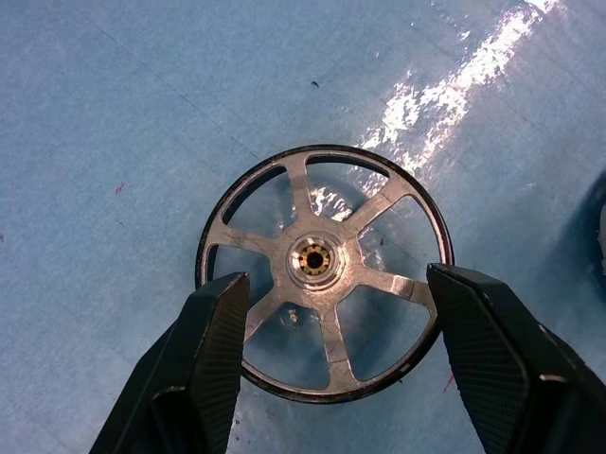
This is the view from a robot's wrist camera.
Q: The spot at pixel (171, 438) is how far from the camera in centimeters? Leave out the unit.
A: 6.4
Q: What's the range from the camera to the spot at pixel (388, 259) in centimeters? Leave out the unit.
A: 14.1
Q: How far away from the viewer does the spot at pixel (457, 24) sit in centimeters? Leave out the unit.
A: 15.6
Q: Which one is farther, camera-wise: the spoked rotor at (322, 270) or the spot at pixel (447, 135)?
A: spot at pixel (447, 135)
